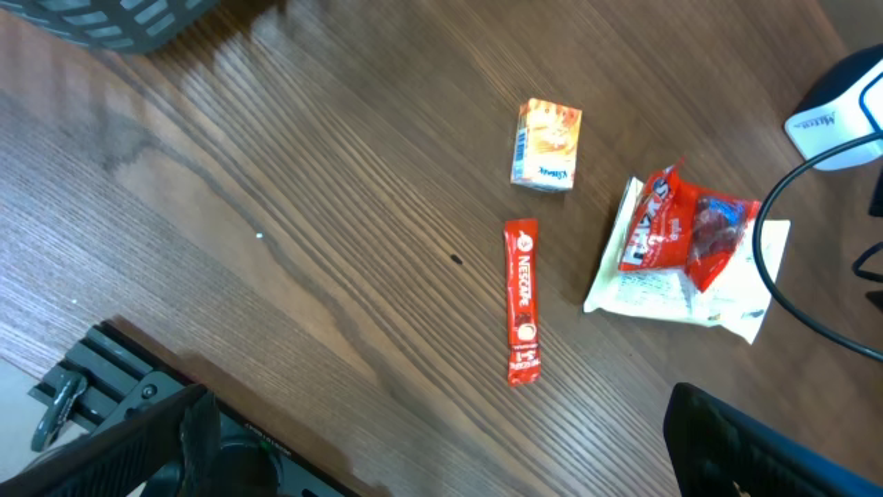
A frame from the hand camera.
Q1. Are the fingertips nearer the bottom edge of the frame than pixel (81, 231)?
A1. Yes.

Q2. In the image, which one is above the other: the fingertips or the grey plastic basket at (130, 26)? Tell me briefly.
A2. In the image, the grey plastic basket at (130, 26) is above the fingertips.

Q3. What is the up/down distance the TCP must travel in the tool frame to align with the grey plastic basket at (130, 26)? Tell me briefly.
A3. Estimate: 3.0 inches up.

